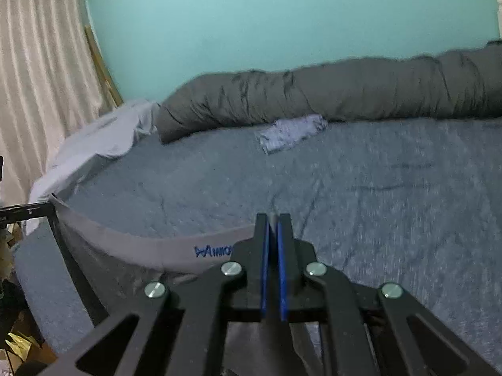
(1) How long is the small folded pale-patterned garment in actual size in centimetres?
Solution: 24.1 cm
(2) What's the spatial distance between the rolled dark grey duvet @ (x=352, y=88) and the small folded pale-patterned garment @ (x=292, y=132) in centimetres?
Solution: 27.0 cm
